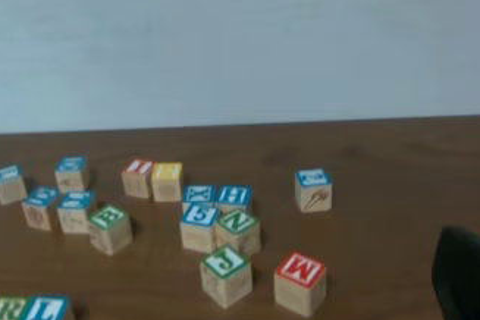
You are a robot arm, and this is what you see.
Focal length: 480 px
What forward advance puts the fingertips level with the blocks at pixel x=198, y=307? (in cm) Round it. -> 21 cm
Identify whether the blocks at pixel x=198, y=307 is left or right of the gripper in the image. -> right
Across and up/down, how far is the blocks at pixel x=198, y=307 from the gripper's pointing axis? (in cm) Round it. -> 1 cm to the right, then 23 cm down
